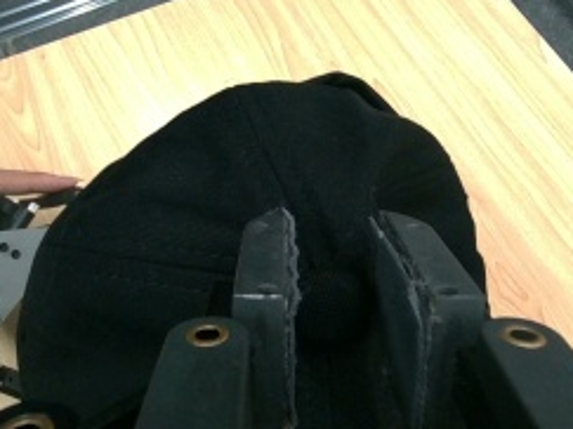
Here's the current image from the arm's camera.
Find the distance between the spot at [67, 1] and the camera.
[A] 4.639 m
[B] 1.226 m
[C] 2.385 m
[B] 1.226 m
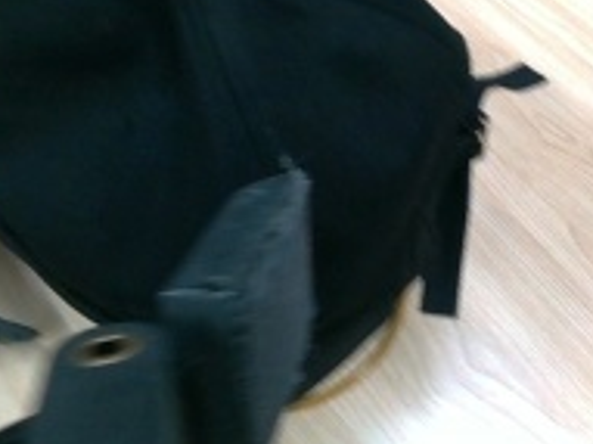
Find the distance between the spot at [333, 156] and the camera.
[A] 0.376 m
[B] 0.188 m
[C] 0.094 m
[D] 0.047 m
[B] 0.188 m
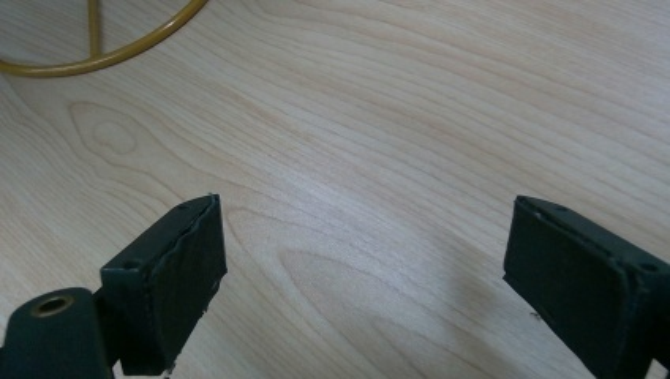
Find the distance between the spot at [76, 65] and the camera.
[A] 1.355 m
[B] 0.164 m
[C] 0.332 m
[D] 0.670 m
[B] 0.164 m
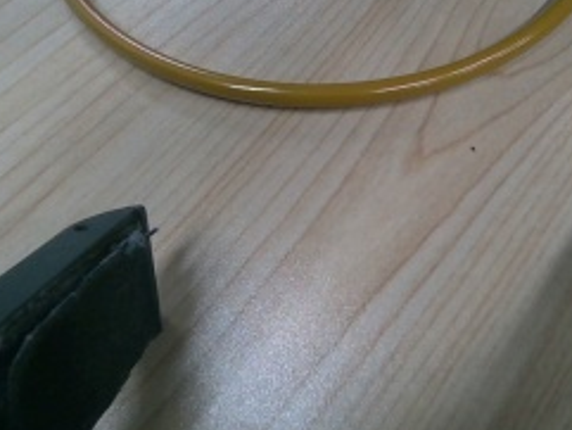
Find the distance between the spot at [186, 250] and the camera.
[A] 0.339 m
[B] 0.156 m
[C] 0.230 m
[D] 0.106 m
[D] 0.106 m
